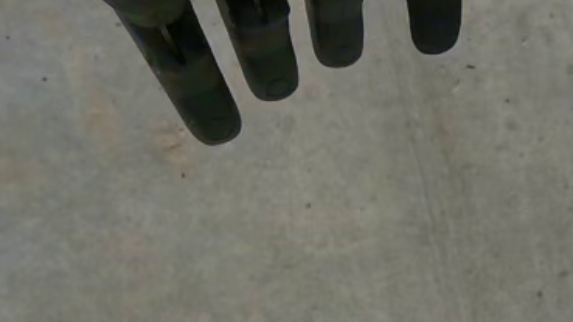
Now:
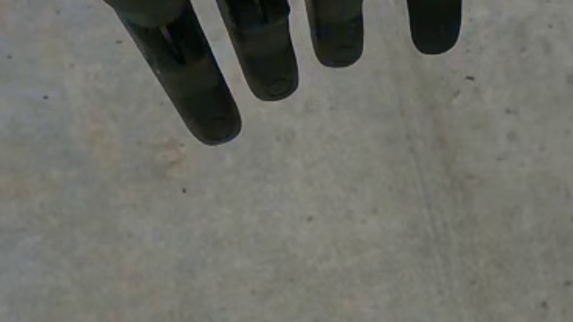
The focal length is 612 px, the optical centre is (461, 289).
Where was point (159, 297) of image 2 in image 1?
[157, 281]
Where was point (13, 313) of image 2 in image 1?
[12, 295]
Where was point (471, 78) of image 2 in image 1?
[471, 67]
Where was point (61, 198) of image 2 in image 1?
[60, 181]
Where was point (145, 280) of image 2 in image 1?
[143, 264]
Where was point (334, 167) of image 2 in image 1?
[333, 154]
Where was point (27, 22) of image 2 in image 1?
[25, 2]
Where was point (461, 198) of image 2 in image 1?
[460, 187]
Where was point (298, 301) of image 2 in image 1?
[296, 287]
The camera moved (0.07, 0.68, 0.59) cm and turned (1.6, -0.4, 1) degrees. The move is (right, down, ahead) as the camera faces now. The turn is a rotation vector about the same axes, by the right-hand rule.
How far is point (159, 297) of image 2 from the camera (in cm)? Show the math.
Same point in image 1: (157, 281)
Lens distortion: small
Without the rotation = (157, 281) rotated by (-1.6, 0.4, -1) degrees = (162, 303)
Parallax in y = 303 - 297 = 6 px, too small to triangulate
Depth: about 59.2 cm
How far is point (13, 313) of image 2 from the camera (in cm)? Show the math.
Same point in image 1: (12, 295)
Lens distortion: too large to triangulate
Depth: about 55.4 cm
